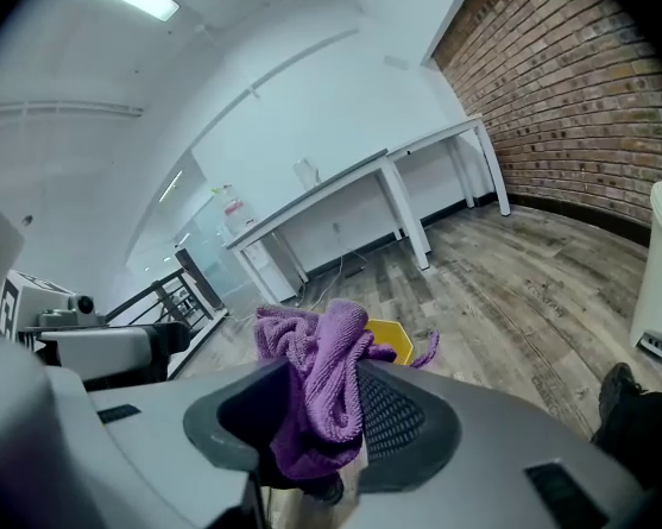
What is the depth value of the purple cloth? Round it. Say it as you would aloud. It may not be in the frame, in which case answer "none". ten centimetres
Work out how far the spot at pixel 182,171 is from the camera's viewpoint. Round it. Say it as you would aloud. one hundred eighty-two centimetres
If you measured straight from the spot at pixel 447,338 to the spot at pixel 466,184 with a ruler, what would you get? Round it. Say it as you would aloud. one hundred fifty-seven centimetres
